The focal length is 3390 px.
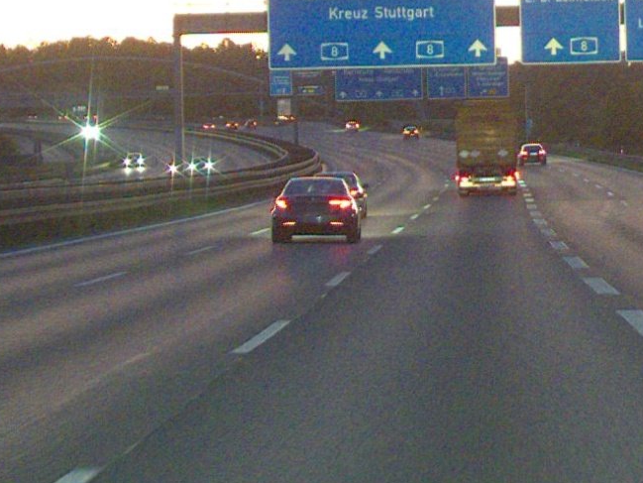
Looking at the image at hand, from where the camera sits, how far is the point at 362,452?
18.1 metres

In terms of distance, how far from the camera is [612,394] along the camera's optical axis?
22.8m

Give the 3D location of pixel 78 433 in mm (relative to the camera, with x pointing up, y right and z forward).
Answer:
(-1093, -1388, 19562)

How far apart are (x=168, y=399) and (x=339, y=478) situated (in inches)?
235

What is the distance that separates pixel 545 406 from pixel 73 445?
4.08 meters

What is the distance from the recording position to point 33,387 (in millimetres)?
23821

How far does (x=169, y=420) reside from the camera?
67.2ft

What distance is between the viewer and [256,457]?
1793 centimetres

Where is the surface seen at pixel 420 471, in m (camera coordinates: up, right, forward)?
(-1.15, 0.50, 17.12)

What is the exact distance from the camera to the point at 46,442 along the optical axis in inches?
738

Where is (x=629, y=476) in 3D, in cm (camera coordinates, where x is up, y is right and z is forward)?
(-116, 153, 1680)

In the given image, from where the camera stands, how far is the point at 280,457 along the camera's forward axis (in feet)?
59.0

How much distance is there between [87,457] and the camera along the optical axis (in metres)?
18.0

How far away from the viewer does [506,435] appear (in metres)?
19.4
